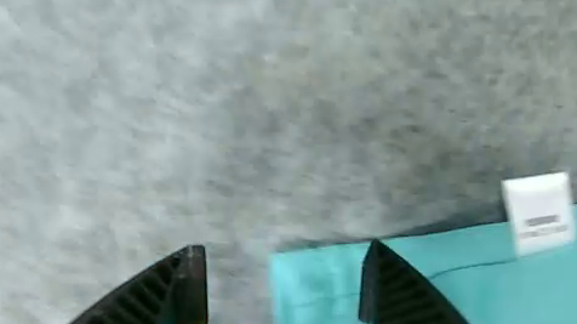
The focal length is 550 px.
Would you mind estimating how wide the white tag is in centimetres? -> 1.6 cm
